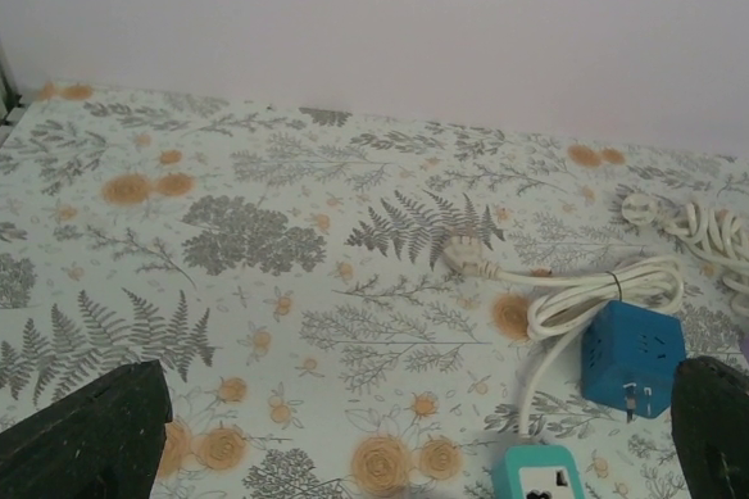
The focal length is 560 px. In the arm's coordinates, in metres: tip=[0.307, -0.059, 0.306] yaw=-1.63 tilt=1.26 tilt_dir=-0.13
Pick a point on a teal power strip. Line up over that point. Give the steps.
Teal power strip: at (534, 473)
Going straight down, the gripper lands: below the picture
Error right in the picture ≈ 0.132 m
Error up in the picture ≈ 0.090 m
Picture right, in the arm's axes = (cos(yaw), sin(yaw)) = (cos(-1.63), sin(-1.63)) = (-0.059, -0.998)
Picture up, in the arm's axes = (-sin(yaw), cos(yaw)) = (0.998, -0.059)
Move = error right × picture right + error up × picture up = 0.132 × (-0.059, -0.998) + 0.090 × (0.998, -0.059) = (0.082, -0.137) m
New position = tip + move = (0.307, -0.059) + (0.082, -0.137) = (0.389, -0.196) m
Distance to move = √(0.082² + (-0.137)²) = 0.160 m
Lined up to begin with (within 0.02 m)? 0.160 ≥ 0.02, so no
